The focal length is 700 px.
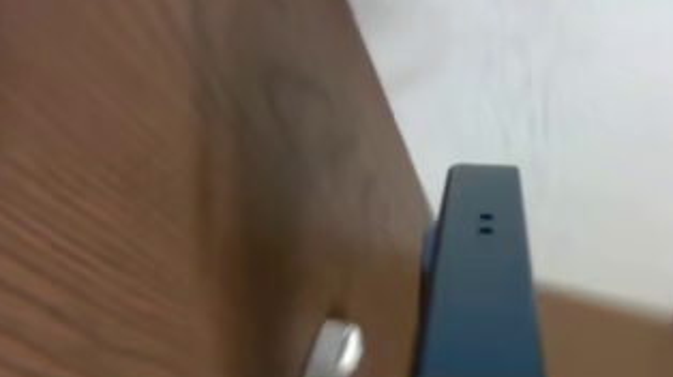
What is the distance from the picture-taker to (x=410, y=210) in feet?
2.794

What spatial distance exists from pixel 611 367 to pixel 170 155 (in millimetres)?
772

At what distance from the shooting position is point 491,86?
591 millimetres

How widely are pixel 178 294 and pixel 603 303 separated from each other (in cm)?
73.8

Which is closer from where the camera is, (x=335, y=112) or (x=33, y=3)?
(x=33, y=3)

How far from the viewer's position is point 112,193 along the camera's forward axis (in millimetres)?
373

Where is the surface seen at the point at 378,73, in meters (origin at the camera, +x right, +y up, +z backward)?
(0.041, 0.103, -0.653)

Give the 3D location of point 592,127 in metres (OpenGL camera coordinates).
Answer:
(0.221, 0.054, -0.584)

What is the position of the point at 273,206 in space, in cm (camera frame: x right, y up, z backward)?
(-4.4, -1.4, -52.9)

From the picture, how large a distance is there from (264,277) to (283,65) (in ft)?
0.518

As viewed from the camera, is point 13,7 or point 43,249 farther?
point 43,249

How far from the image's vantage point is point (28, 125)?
0.319 meters

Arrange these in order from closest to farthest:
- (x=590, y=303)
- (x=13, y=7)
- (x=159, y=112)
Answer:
(x=13, y=7), (x=159, y=112), (x=590, y=303)

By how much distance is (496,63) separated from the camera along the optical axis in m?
0.558

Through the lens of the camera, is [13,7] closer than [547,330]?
Yes

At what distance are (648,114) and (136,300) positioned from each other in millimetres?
401

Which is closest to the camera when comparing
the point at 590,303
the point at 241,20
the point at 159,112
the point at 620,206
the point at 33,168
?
the point at 33,168

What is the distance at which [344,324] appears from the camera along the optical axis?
665 mm

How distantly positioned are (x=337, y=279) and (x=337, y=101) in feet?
0.599

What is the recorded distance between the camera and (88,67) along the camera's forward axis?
1.126ft

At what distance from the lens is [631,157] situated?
0.602 m

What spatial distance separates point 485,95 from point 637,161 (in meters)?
0.154

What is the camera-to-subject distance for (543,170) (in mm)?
696
